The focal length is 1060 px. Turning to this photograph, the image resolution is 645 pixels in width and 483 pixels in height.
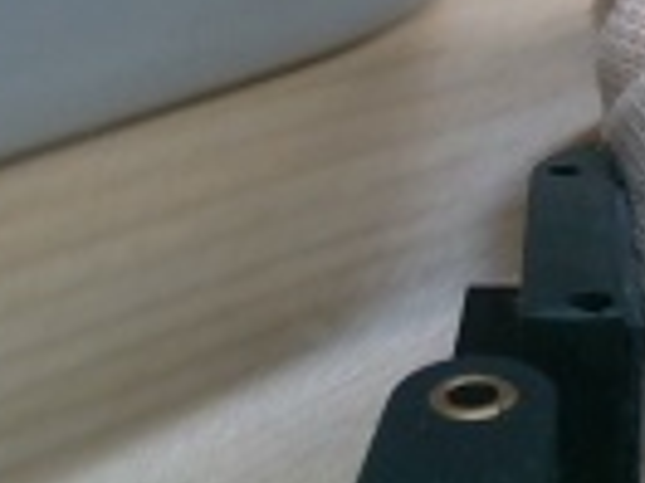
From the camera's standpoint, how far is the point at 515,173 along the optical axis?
0.16 m

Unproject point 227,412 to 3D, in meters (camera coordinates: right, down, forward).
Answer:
(-0.011, 0.021, 0.136)

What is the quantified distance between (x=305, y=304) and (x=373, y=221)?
0.052 feet

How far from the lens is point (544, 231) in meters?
0.09

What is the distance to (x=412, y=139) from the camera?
0.520ft

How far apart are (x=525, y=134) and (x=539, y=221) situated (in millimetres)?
73

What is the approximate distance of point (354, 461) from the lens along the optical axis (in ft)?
0.44

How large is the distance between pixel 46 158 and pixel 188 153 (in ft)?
0.06

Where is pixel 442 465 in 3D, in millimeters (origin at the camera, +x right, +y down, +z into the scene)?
(7, 14, 65)

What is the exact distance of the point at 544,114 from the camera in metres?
0.16

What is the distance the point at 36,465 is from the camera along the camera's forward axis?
0.13 meters

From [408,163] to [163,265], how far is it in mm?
37

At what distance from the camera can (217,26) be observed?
144 mm

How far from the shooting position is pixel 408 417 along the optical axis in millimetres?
70

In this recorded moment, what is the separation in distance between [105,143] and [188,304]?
1.08 inches

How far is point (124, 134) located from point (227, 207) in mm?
18

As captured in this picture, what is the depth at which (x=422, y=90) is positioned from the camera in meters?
0.16

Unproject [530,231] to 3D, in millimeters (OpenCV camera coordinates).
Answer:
(18, -1, 89)
